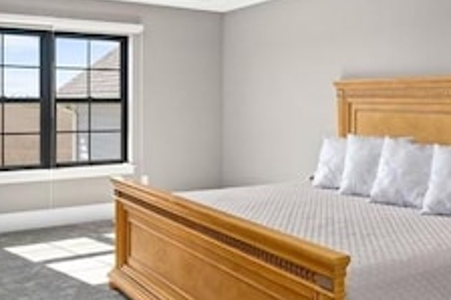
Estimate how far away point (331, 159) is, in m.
3.975
